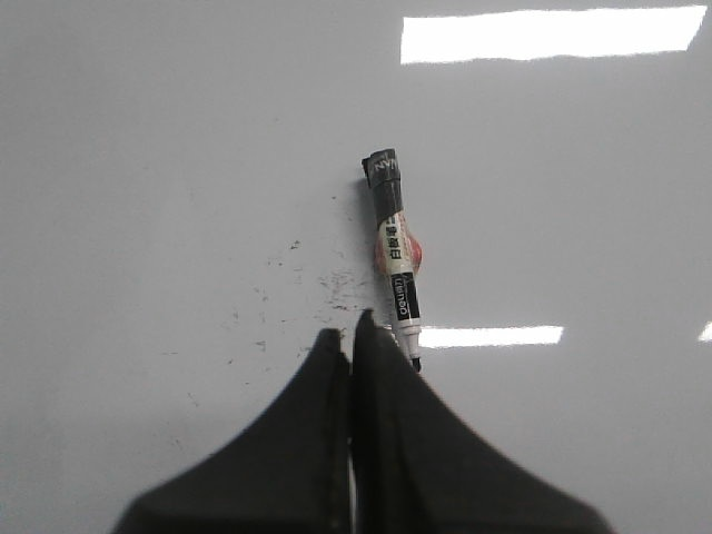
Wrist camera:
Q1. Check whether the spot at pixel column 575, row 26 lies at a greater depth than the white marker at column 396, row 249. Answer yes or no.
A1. yes

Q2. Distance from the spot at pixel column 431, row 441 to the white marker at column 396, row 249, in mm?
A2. ~256 mm

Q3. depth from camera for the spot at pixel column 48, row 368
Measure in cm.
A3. ~33.5 cm

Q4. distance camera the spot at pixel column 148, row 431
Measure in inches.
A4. ~12.9 in

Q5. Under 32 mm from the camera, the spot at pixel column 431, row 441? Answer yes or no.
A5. no

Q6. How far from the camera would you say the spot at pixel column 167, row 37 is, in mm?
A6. ~384 mm

